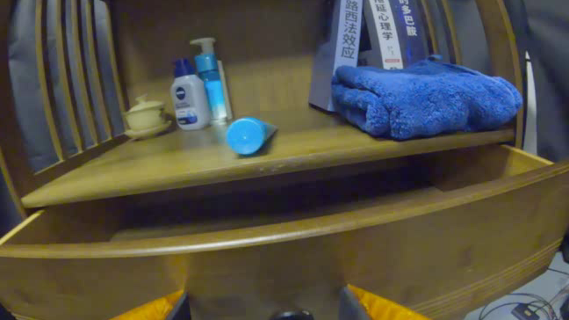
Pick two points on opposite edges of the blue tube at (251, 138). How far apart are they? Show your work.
True span ≈ 3.7 cm
Endpoints: (228, 128), (268, 146)
Apparent span = √((268 - 228)² + (146 - 128)²) = 44 px
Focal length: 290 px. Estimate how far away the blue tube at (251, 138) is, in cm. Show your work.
Distance = focal length · true span / apparent span = 290 · 3.7 / 44 = 24.4 cm
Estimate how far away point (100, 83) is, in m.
0.409
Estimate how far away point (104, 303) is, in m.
0.141
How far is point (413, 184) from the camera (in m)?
0.404
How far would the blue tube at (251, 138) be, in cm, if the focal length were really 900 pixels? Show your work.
Distance = focal length · true span / apparent span = 900 · 3.7 / 44 = 75.7 cm
